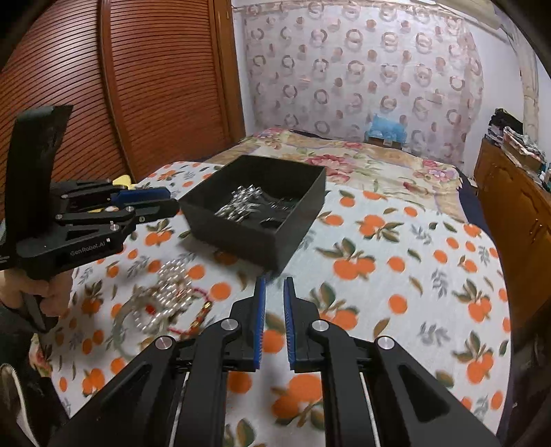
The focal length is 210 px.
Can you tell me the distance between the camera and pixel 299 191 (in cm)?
27.4

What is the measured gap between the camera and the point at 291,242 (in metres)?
0.20

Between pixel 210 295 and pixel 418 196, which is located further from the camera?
pixel 418 196

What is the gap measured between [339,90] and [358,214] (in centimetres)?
188.2

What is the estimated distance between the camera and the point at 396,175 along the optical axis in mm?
919

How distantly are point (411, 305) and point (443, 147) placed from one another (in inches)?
78.63

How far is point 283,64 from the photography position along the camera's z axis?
5.184 ft

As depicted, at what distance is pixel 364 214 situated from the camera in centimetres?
25.9

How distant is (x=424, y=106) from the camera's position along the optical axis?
125.1 cm

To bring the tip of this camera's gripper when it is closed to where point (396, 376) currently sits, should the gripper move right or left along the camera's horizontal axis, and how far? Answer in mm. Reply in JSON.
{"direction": "right", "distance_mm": 38}

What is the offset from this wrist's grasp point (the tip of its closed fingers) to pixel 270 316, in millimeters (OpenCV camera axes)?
(-4, 36, 45)

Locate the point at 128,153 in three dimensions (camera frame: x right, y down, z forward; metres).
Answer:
(-0.640, -0.348, 0.725)

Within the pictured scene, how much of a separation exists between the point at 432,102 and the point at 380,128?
0.60 metres

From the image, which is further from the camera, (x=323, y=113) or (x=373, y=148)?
(x=323, y=113)

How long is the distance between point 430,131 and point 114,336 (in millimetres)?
2196

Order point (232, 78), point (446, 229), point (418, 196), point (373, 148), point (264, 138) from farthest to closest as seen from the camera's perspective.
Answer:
point (232, 78), point (264, 138), point (373, 148), point (418, 196), point (446, 229)

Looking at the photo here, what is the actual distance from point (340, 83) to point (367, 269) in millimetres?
1970

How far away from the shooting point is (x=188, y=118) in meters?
0.97

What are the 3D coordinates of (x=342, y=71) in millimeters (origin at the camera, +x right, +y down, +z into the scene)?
(605, -1434, 1421)

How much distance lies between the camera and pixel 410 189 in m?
0.81

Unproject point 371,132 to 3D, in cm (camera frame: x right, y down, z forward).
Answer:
(87.9, -90.4, 162.0)

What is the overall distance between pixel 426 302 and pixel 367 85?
1.98m

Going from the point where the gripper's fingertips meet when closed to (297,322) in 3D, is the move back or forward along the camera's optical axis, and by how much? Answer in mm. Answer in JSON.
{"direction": "back", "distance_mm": 47}

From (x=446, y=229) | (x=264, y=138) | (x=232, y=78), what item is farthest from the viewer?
(x=232, y=78)

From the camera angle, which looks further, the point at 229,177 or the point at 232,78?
the point at 232,78

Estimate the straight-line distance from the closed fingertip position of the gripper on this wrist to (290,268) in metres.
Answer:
0.08

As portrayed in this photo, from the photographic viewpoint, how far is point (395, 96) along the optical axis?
4.441 ft
